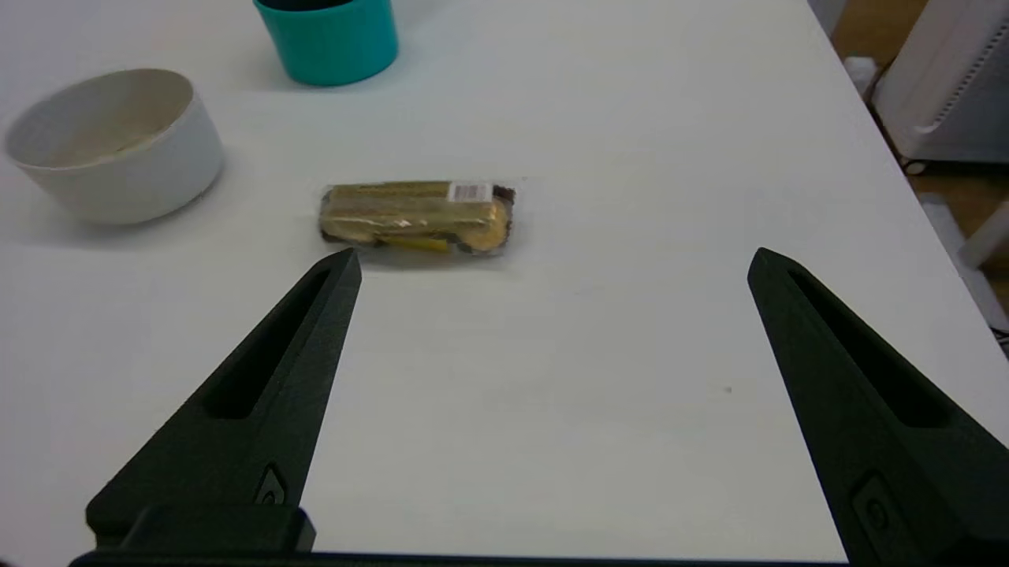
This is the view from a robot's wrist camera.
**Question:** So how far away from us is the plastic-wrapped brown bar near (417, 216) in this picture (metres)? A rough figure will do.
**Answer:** I'd estimate 0.30 metres.

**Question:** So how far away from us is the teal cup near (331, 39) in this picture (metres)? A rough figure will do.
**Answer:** I'd estimate 0.41 metres.

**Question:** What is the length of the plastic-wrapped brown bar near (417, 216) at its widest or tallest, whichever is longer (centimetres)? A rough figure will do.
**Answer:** Roughly 11 centimetres.

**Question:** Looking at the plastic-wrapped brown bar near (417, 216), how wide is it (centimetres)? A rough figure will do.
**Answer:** I'd put it at 4 centimetres.

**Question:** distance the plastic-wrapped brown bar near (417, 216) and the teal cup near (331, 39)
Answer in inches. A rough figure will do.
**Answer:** Around 9 inches, point to point.

